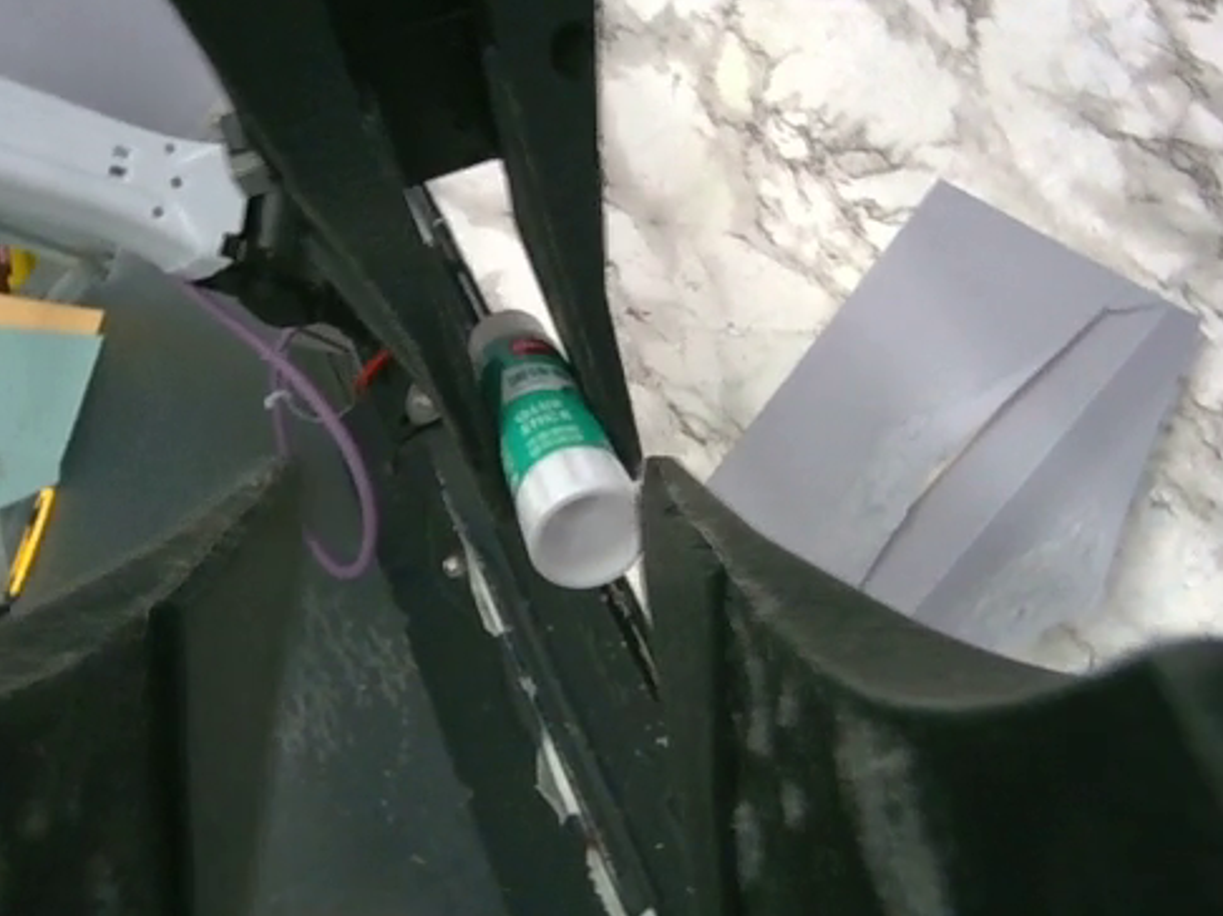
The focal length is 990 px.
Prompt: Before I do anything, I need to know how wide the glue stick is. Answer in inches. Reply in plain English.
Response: Something like 0.7 inches.

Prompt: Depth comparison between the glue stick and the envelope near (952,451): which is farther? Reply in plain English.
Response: Looks like the envelope.

